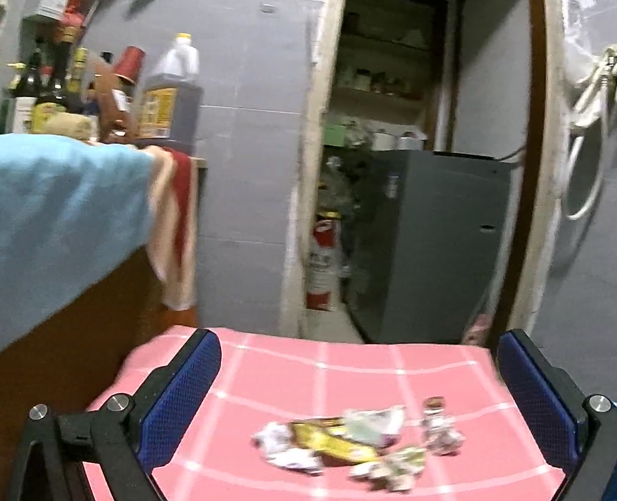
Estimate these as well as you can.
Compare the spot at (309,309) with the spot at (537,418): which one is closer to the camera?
It looks like the spot at (537,418) is nearer.
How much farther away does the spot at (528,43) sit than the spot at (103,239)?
It's 67.5 centimeters deeper.
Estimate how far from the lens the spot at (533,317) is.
85.4 centimeters.
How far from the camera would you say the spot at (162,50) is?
About 62.1 centimeters.
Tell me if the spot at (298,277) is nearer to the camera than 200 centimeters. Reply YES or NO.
YES
